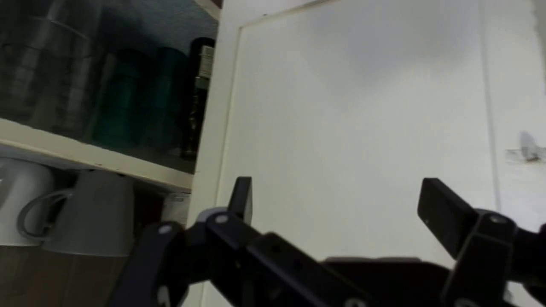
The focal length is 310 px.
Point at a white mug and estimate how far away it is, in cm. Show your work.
Location: (91, 229)
Opposite edges: (74, 254), (78, 178)
Size in the image = sqrt((78 - 74)^2 + (254 - 178)^2) = 76 px
Actual size ≈ 8.3 cm
Distance from the camera = focal length * actual size / size in the image = 310 * 8.3 / 76 = 33.9 cm
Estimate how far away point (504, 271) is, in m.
0.08
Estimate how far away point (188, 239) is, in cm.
11.0
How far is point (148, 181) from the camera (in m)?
0.40
